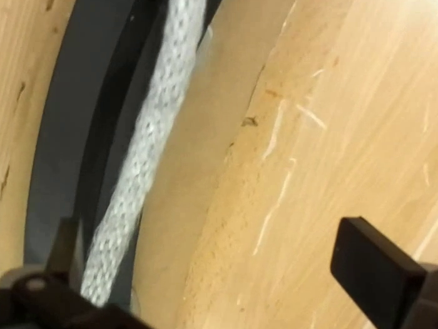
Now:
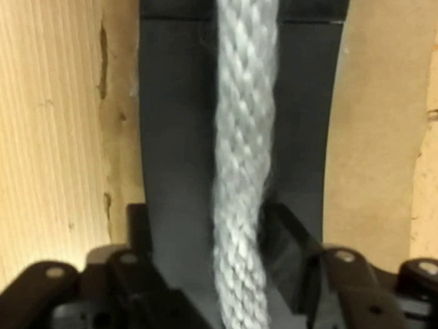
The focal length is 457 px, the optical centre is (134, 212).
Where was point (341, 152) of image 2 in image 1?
[184, 120]
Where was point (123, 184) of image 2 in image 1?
[34, 79]
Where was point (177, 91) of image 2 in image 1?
[92, 23]
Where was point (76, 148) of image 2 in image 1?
[10, 56]
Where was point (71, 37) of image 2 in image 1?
out of view
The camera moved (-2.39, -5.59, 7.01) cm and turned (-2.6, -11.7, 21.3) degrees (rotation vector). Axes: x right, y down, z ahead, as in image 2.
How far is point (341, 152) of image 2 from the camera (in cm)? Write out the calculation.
In image 1: (184, 120)
Lens distortion: small
With the camera's turn undone = (184, 120) rotated by (2.6, 11.7, -21.3) degrees = (237, 65)
Parallax in x = 237 - 341 = -104 px
Pixels from centre = 237 - 134 = 103 px
Depth = (focal length * move right - pixels from centre * move ahead) / parallax = (457 * (-2.39) - 103 * 7.01) / (-104) = (-1092.23 - 722.03) / (-104) = -1814.26 / (-104) = 17.4 cm
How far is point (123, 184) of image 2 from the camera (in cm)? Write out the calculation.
In image 1: (34, 79)
Lens distortion: small
With the camera's turn undone = (34, 79) rotated by (2.6, 11.7, -21.3) degrees = (82, 89)
Parallax in y = 89 - 184 = -95 px
Pixels from centre = 89 - 212 = -123 px
Depth = (focal length * move down - pixels from centre * move ahead) / parallax = (457 * (-5.59) - (-123) * 7.01) / (-95) = (-2554.63 - (-862.23)) / (-95) = -1692.4 / (-95) = 17.8 cm
